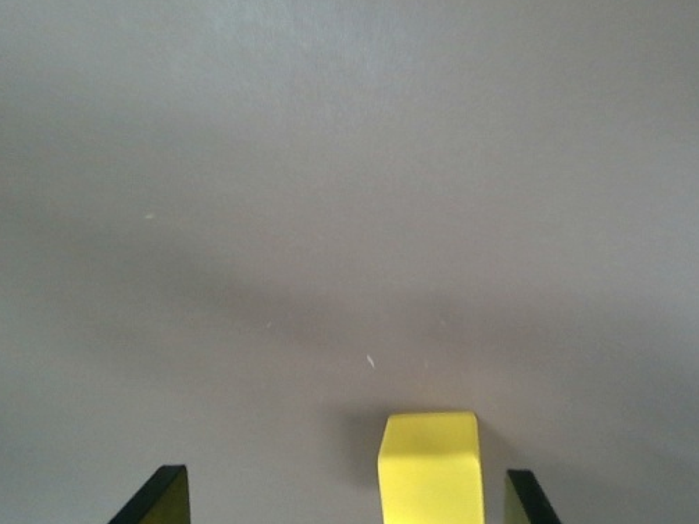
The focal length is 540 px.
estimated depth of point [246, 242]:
301 mm.
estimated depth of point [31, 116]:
316 mm.
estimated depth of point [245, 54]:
284 mm.
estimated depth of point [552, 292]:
270 mm.
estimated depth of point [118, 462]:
343 mm.
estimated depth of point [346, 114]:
278 mm.
